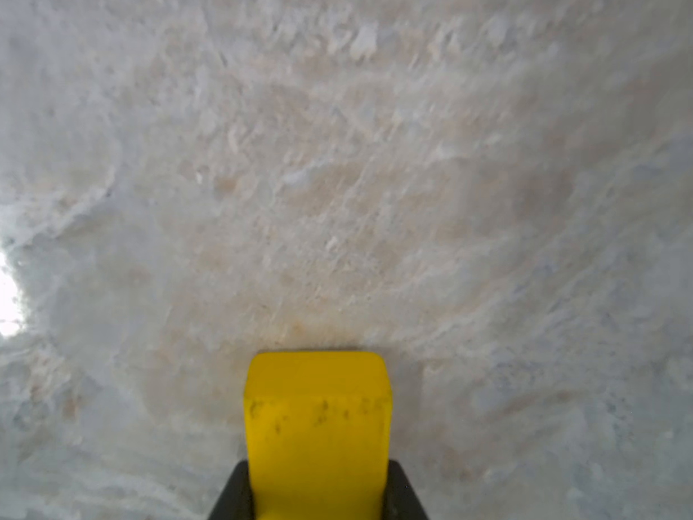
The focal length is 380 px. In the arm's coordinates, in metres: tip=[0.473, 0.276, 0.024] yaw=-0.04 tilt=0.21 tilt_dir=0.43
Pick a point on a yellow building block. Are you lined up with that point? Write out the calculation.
Yellow building block: pixel (317, 395)
Going straight down, the gripper lands at: (325, 482)
Error right in the picture ≈ -0.003 m
Error up in the picture ≈ 0.032 m
Picture right, in the arm's axes = (cos(yaw), sin(yaw)) = (cos(-0.04), sin(-0.04)) = (0.999, -0.040)
Picture up, in the arm's axes = (-sin(yaw), cos(yaw)) = (0.040, 0.999)
Move = error right * picture right + error up * picture up = -0.003 * (0.999, -0.040) + 0.032 * (0.040, 0.999) = (-0.002, 0.032) m
Target = tip + move = (0.473, 0.276) + (-0.002, 0.032) = (0.471, 0.308) m
Distance to move = sqrt((-0.002)^2 + 0.032^2) = 0.032 m
Lined up (within 0.02 m)? 0.032 >= 0.02, so no
